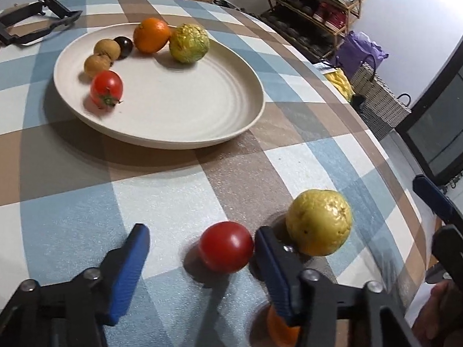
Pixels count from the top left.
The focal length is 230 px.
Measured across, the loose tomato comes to 3.0 centimetres.
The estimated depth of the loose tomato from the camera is 11.2 centimetres.
